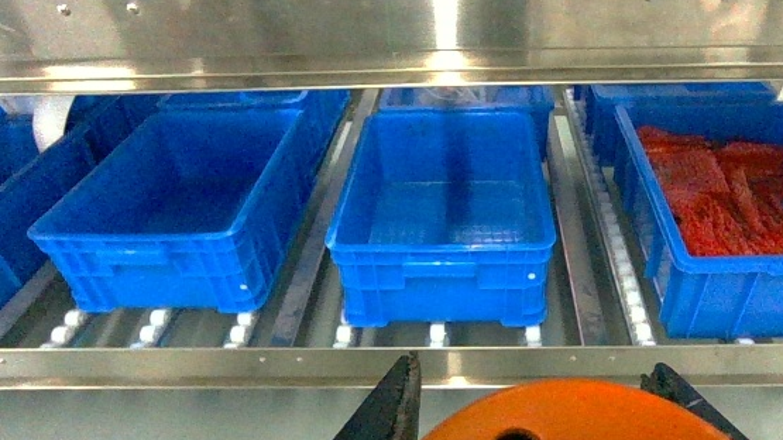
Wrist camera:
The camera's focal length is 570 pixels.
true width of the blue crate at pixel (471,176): 32 centimeters
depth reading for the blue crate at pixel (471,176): 119 centimeters
